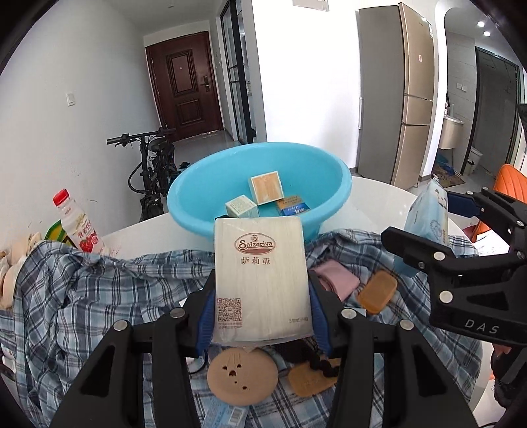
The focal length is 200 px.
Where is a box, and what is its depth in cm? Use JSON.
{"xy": [266, 186], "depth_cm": 40.5}
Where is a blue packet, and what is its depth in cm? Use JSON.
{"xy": [427, 219], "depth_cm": 10.0}
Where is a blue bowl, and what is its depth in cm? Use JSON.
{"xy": [310, 173], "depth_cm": 40.0}
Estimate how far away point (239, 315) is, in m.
0.09
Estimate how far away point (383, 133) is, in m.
1.38
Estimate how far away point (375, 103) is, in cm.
130.5
